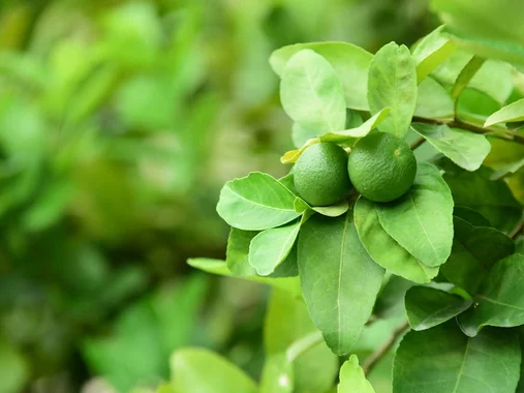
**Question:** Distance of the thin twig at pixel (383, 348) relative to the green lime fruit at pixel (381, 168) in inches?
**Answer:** Approximately 7.5 inches.

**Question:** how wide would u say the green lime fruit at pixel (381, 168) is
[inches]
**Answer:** Just about 1.6 inches.

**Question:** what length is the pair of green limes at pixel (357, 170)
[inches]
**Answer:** Estimated 2.8 inches.

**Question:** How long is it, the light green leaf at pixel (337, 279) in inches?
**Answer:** Maybe 3.1 inches.

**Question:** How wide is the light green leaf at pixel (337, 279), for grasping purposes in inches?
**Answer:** It's about 1.9 inches across.

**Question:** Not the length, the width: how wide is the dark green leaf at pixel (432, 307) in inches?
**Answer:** Maybe 0.9 inches.

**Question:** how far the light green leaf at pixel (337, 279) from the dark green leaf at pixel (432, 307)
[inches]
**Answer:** About 2.7 inches.

